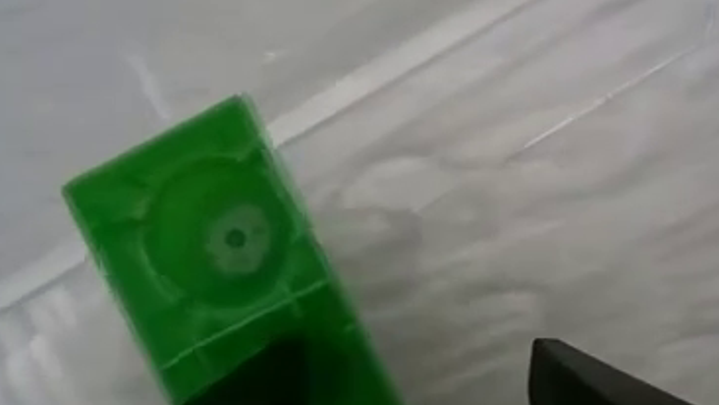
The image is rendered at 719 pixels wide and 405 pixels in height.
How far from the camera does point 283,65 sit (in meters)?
0.145

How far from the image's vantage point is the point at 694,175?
0.475 ft

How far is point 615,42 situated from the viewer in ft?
0.483

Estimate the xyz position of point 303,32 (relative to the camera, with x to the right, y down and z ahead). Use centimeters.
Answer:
(-1.3, -3.8, 14.6)

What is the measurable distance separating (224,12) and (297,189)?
4.3 cm

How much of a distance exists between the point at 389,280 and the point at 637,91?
7.0 cm

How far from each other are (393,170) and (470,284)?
31mm

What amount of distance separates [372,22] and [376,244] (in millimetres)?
50

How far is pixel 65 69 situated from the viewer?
0.473 ft

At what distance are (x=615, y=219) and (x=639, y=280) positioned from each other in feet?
0.048

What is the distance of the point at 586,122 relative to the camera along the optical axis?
14.5cm

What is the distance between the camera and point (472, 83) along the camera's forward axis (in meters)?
0.146

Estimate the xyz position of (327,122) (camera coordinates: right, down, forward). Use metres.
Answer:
(-0.007, -0.017, 0.144)

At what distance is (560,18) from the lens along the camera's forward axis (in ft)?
0.483

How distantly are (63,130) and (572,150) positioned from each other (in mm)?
114

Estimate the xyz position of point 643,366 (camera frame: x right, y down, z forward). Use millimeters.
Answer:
(63, 37, 140)

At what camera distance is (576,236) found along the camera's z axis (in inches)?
5.62

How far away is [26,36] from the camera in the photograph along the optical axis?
0.145m
